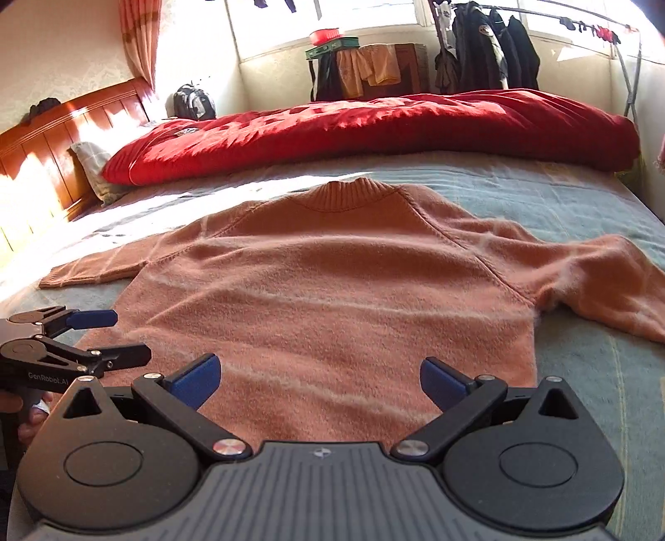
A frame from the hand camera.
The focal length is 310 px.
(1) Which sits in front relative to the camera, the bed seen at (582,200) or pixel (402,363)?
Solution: pixel (402,363)
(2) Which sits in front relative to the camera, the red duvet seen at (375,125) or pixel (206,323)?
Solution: pixel (206,323)
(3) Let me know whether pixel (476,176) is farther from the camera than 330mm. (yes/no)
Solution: yes
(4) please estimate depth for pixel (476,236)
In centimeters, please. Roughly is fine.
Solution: 30
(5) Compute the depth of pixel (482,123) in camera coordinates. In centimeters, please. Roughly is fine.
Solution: 54
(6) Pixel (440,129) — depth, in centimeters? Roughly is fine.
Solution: 58
